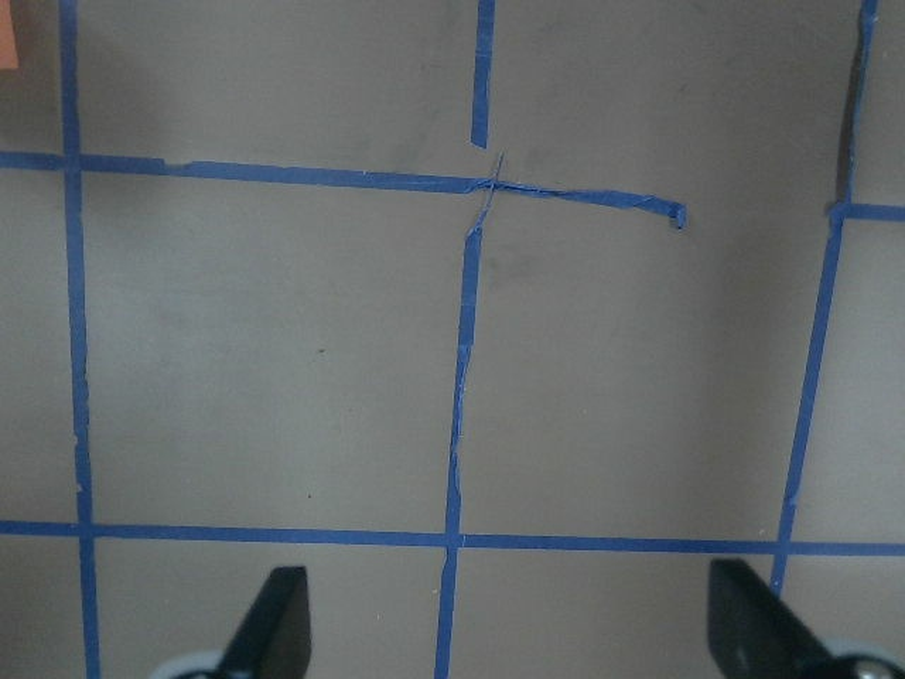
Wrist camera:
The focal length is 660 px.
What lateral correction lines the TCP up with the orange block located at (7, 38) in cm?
Left 27.0 centimetres

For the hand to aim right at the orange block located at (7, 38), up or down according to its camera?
Up

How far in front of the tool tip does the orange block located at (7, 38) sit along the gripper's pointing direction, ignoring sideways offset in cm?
Approximately 23.2 centimetres

